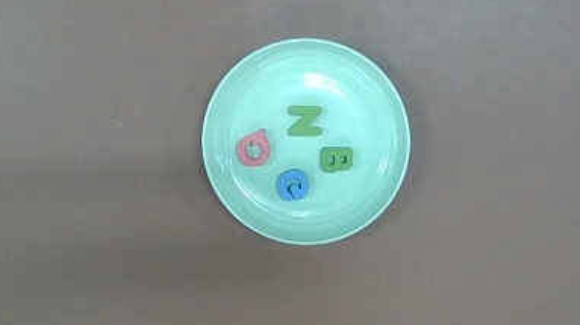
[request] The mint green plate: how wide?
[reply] 198 mm
